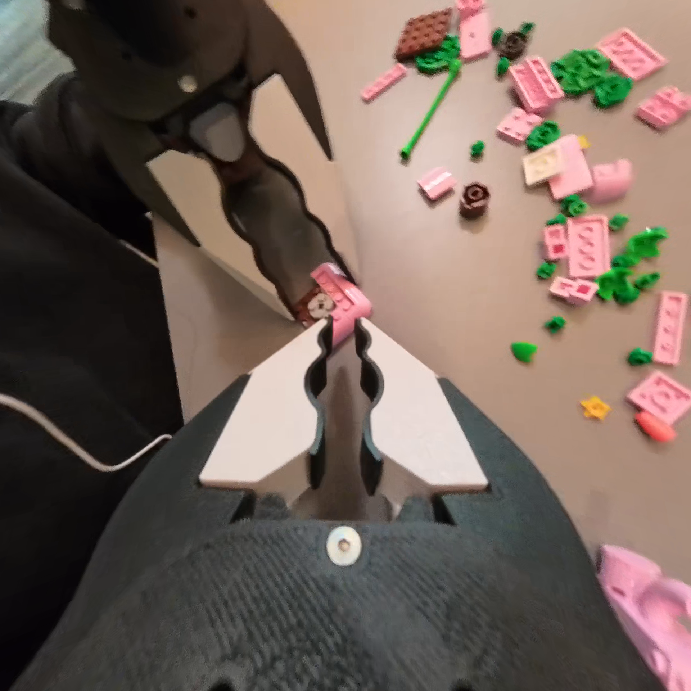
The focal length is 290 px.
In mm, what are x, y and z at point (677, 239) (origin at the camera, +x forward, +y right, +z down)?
(134, 153, -49)

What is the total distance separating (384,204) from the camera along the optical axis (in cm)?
18.6

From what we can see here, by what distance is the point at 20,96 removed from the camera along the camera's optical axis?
2015 mm

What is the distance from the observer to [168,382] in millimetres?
212

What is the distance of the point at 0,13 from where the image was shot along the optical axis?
2478 mm

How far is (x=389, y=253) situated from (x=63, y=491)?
0.214 meters

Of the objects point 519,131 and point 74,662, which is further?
point 519,131

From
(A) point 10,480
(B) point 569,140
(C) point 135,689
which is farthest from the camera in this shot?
(B) point 569,140

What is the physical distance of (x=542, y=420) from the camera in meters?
0.136

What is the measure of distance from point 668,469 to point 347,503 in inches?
5.54

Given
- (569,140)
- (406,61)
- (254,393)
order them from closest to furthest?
(254,393) → (569,140) → (406,61)

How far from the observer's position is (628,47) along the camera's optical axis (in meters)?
0.157

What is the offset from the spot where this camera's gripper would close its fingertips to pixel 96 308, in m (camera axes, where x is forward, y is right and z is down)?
(0.052, -0.176, -0.012)

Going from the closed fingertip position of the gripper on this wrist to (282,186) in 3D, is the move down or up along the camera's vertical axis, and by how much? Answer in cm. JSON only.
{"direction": "up", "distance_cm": 10.4}

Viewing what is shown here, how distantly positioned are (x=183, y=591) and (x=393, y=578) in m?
0.032

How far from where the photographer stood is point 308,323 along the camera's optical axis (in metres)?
0.180

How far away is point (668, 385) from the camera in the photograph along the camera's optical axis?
0.398ft

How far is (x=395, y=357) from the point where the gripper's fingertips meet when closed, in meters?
0.056

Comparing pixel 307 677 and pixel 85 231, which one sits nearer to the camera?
pixel 307 677

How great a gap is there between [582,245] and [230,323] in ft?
0.692

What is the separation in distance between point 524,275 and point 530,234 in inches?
0.93

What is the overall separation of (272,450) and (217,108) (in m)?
0.165

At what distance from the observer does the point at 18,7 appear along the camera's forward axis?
239.2 centimetres

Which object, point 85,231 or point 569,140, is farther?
point 85,231

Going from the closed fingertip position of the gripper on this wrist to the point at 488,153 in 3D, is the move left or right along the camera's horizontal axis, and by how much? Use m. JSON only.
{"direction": "right", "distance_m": 0.085}

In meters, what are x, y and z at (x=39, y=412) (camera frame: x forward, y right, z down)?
(0.148, -0.156, 0.034)

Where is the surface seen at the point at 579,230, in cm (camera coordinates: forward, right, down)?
(14.5, 11.7, -5.7)
